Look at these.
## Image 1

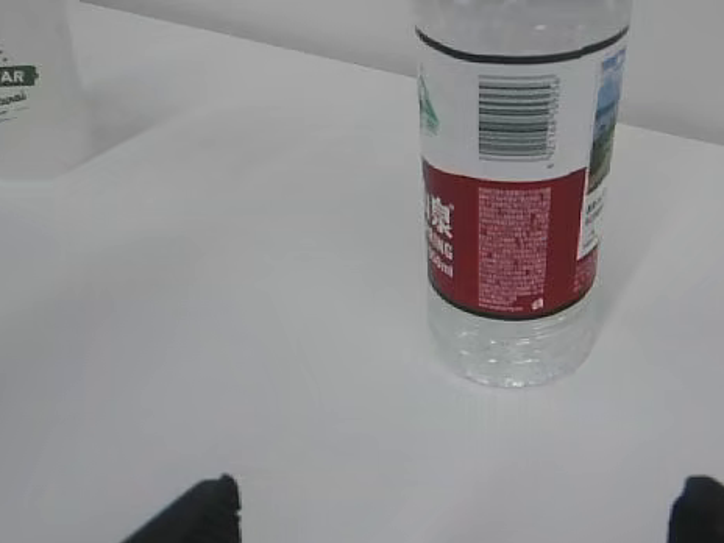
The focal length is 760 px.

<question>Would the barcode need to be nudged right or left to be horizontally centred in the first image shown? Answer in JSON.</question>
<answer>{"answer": "left"}</answer>
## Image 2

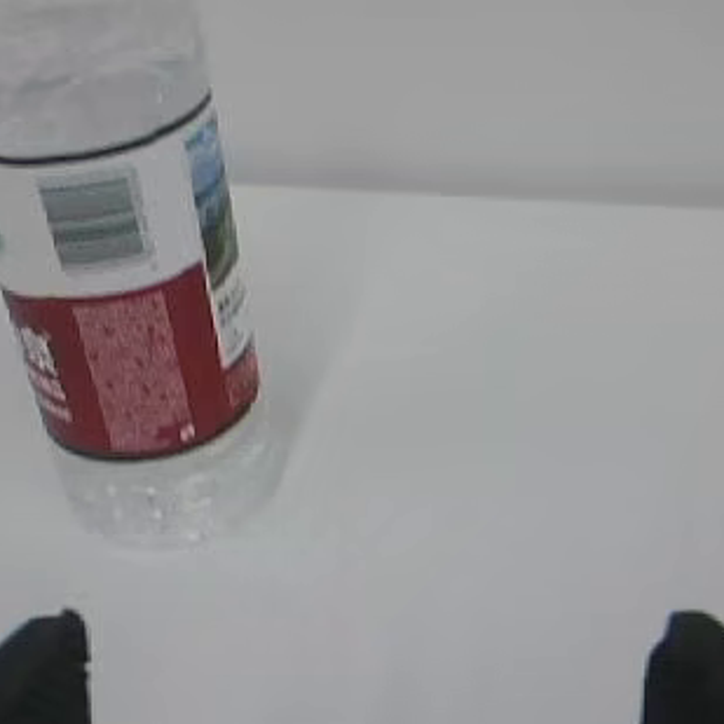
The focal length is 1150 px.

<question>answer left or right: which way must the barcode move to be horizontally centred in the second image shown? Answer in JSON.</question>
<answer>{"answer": "right"}</answer>
